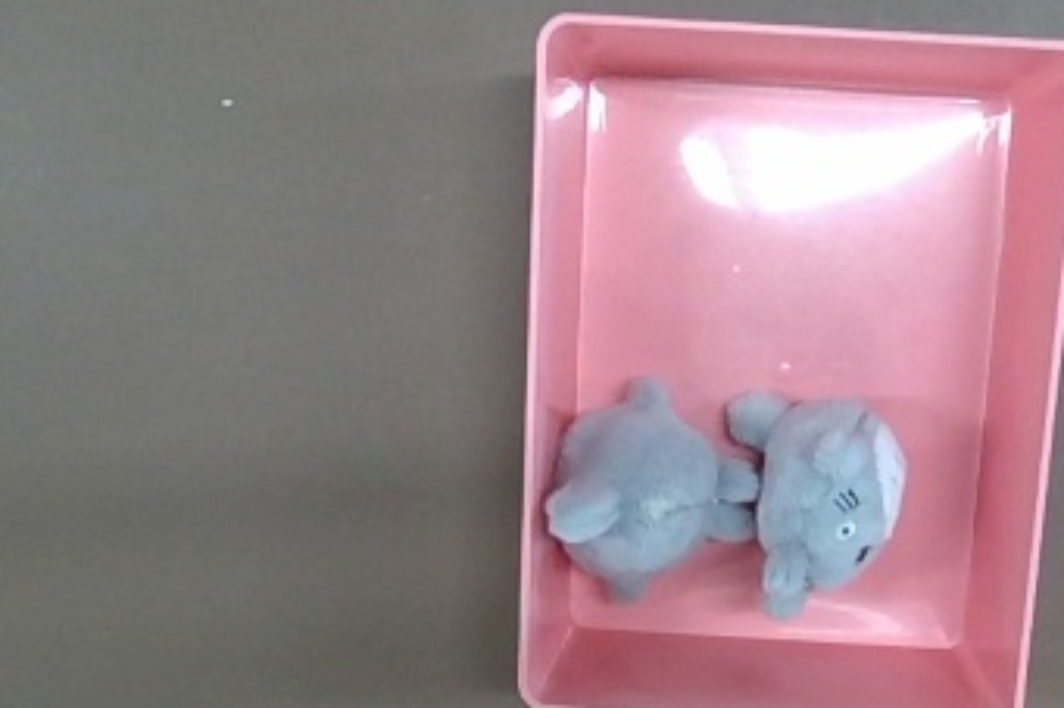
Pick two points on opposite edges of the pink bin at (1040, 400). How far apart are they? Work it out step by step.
True span ≈ 24.6 cm
Edge pixels: (530, 362), (1056, 391)
Span in pixels = √((1056 - 530)² + (391 - 362)²) = 527 px
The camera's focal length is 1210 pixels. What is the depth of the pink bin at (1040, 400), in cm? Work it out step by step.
Distance = focal length · true span / span in pixels = 1210 · 24.6 / 527 = 56.5 cm
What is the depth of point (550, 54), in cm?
53.8
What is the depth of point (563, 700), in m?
0.59
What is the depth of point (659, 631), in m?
0.68
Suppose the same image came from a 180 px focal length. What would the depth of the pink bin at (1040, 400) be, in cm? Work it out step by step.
Distance = focal length · true span / span in pixels = 180 · 24.6 / 527 = 8.4 cm
